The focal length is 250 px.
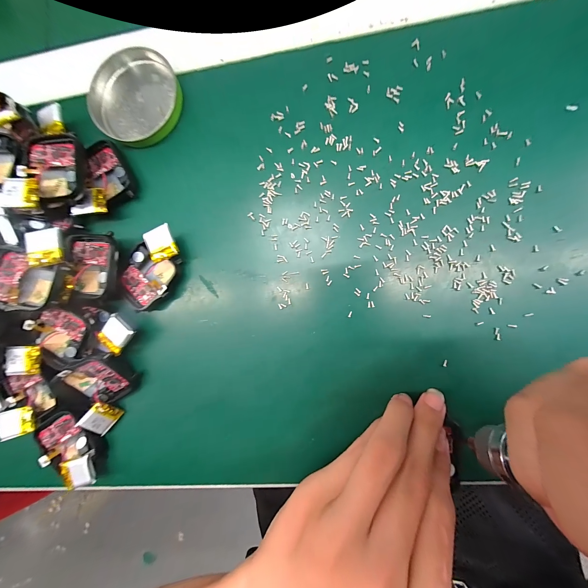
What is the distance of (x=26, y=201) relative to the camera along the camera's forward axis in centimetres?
15.6

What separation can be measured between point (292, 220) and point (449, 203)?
0.10 meters

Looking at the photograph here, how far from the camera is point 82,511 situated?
0.97 metres

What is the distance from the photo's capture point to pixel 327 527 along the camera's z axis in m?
0.11

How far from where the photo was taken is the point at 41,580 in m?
0.95

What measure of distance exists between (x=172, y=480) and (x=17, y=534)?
1419 millimetres

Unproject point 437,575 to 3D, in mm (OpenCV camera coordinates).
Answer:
(58, 114, 102)

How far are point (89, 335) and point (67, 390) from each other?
0.04 metres

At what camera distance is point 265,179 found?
17.6 centimetres

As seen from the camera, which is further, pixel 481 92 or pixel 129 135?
pixel 129 135

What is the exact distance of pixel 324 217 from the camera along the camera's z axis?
6.74 inches

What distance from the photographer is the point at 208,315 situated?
0.586 ft

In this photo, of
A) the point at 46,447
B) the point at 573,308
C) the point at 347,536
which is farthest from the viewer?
the point at 46,447

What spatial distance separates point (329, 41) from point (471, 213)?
15.2 cm

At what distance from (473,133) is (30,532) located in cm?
167.1

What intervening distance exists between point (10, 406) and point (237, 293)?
182 mm

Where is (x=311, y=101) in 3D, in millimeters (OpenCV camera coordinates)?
(12, -132, 173)

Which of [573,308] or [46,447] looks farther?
[46,447]

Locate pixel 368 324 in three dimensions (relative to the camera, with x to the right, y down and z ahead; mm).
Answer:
(49, 20, 166)

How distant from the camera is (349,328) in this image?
0.17 metres

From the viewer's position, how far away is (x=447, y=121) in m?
0.16

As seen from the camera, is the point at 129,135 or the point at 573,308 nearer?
the point at 573,308

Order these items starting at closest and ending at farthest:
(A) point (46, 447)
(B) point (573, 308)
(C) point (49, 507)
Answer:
(B) point (573, 308) → (A) point (46, 447) → (C) point (49, 507)
